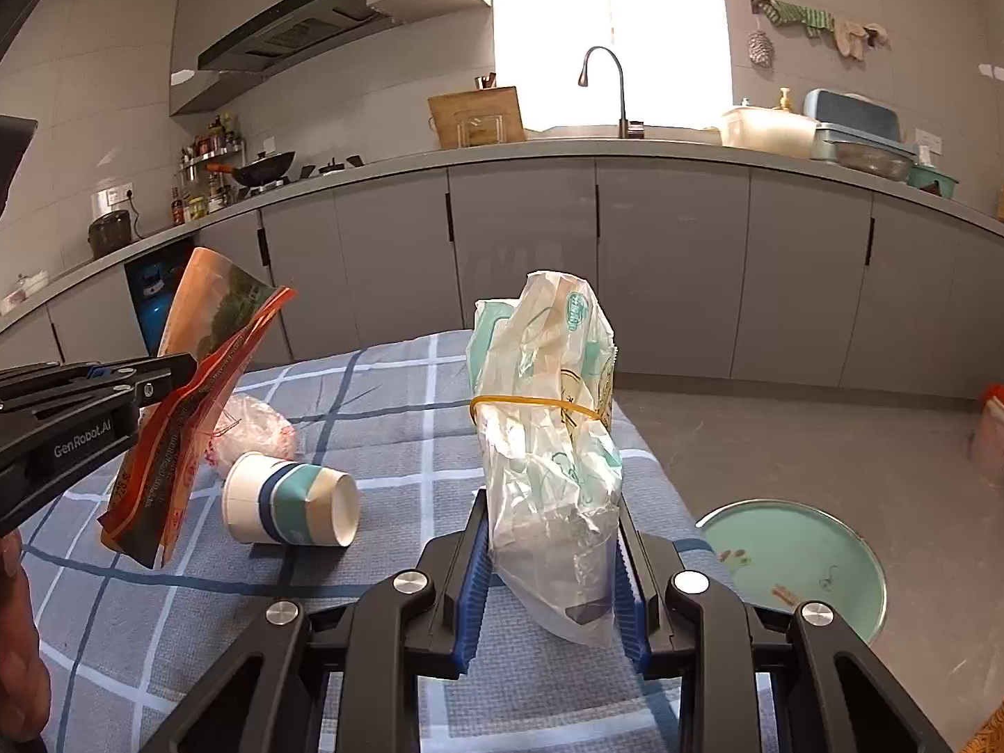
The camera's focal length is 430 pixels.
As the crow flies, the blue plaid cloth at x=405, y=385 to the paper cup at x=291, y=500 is 22.9 centimeters.
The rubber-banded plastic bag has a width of 3.9 centimeters.
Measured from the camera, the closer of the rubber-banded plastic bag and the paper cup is the rubber-banded plastic bag.
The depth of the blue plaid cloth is 45.1 centimeters.
